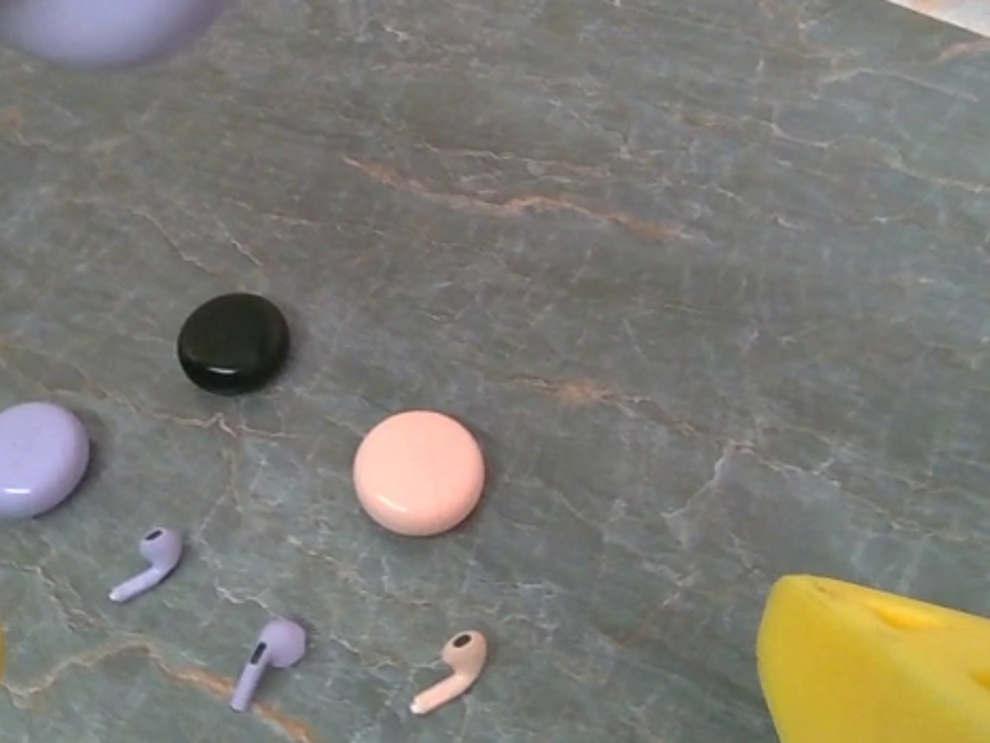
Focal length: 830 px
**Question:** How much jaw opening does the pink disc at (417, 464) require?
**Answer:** approximately 4.8 centimeters

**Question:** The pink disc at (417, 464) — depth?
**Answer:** approximately 31.0 centimeters

